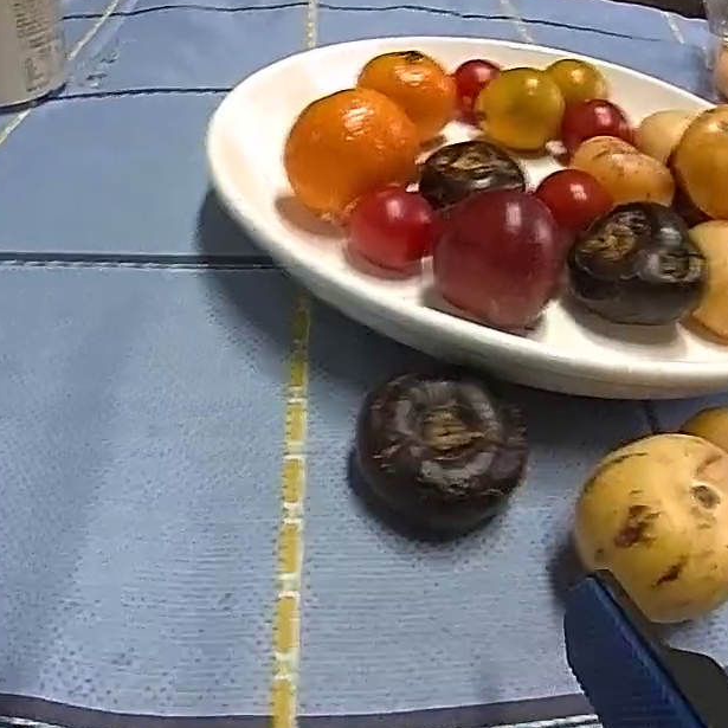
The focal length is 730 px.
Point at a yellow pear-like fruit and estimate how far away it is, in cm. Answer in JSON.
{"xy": [669, 528], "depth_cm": 13.2}
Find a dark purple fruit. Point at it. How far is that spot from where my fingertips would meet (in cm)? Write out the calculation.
Where the fingertips would meet: at (274, 563), depth ≈ 13.1 cm
Dark purple fruit: at (438, 451), depth ≈ 16.7 cm
Forward = object depth − fingertip depth = 16.7 − 13.1 = 3.6 cm
Right of the fingertips ≈ 3.8 cm
Down from the fingertips ≈ -1.7 cm
Straight-line distance = √(forward² + right² + down²) = √(3.6² + 3.8² + (-1.7)²) = 5.5 cm
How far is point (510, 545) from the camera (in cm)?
17.1
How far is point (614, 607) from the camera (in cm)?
9.9
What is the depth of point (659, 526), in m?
0.133
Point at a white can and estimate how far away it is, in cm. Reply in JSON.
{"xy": [6, 24], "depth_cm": 34.0}
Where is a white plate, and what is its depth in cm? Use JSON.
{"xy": [259, 123], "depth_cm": 28.0}
